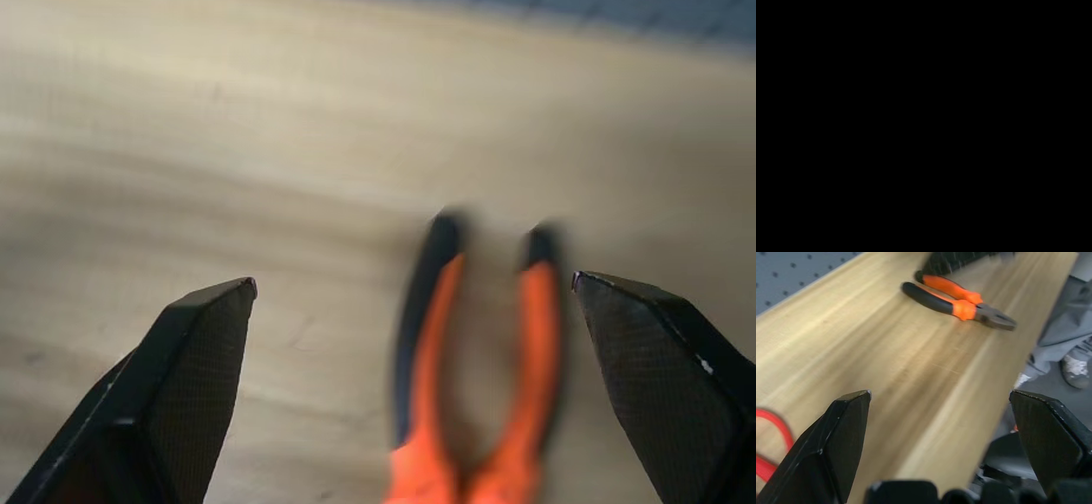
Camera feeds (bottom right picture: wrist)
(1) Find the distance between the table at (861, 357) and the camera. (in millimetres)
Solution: 222 millimetres
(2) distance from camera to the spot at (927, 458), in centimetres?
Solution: 17.6 centimetres
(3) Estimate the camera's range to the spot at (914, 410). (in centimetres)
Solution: 19.7 centimetres
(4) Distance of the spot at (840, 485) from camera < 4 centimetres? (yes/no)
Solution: no
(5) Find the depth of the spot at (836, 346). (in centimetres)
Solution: 22.6 centimetres
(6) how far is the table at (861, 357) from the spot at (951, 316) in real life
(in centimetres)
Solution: 12.2 centimetres
